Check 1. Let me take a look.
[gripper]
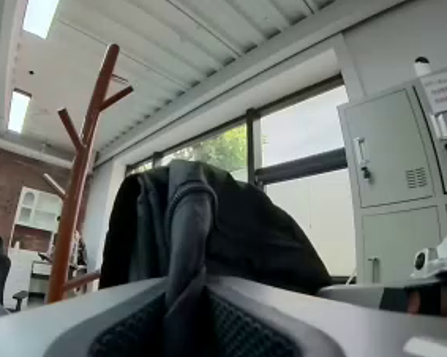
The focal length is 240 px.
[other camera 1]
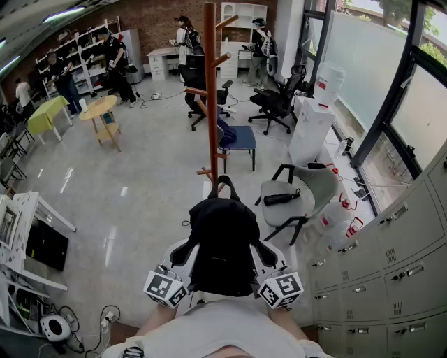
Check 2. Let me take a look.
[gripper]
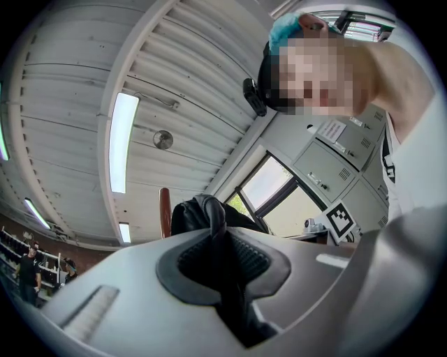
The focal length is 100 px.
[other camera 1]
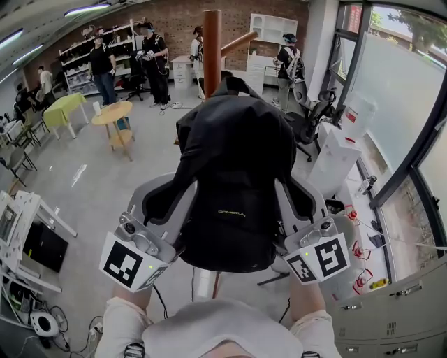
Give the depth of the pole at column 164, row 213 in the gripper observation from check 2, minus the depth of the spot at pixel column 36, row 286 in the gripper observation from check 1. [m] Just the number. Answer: -2.96
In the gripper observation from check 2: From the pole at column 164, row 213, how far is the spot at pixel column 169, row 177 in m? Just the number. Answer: 1.67
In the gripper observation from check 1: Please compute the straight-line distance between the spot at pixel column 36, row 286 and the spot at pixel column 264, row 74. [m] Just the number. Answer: 4.68
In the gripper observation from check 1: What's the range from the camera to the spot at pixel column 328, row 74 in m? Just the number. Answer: 1.88
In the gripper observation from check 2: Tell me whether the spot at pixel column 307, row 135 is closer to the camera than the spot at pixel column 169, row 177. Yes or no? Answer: Yes.
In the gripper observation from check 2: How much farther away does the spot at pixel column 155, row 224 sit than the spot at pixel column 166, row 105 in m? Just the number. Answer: 1.55
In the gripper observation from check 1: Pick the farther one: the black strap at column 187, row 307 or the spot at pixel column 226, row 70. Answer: spot at pixel column 226, row 70
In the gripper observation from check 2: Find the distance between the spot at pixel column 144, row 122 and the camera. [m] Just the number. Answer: 1.04
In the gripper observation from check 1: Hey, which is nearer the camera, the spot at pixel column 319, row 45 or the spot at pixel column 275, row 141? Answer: spot at pixel column 319, row 45
